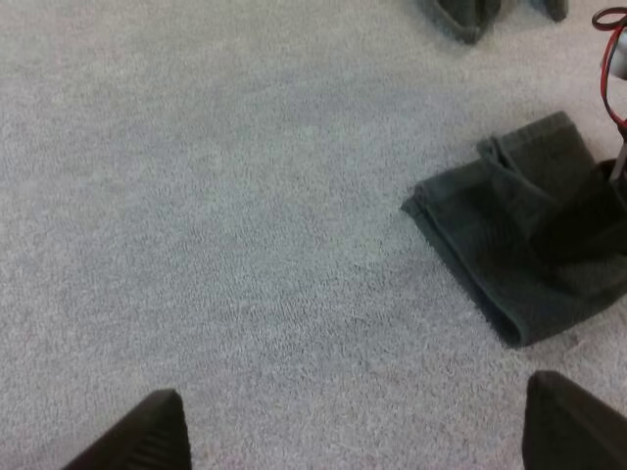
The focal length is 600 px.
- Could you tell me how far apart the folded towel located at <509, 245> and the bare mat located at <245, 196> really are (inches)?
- 7.2 inches.
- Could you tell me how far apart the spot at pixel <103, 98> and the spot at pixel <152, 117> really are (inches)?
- 1.6 inches.
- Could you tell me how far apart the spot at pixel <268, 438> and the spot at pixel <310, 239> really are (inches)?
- 5.2 inches.
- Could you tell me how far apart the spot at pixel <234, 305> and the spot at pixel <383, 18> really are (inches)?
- 11.6 inches.
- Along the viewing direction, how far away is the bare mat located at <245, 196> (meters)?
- 0.413 meters.
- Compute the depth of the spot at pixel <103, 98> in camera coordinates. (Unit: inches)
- 17.6 inches.
